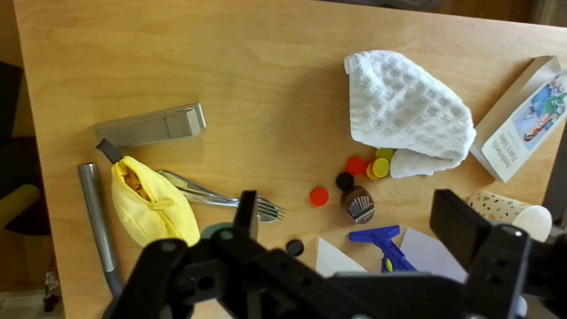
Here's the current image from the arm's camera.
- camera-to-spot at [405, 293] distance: 3.5 inches
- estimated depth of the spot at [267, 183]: 21.0 inches
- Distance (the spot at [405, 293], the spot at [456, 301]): 0.6 inches
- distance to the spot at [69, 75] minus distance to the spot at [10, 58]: -23.3 inches
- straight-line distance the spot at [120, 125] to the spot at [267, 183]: 9.1 inches
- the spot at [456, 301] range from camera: 3.0 inches
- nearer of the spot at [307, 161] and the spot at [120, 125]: The spot at [120, 125]
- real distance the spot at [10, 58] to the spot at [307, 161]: 41.9 inches
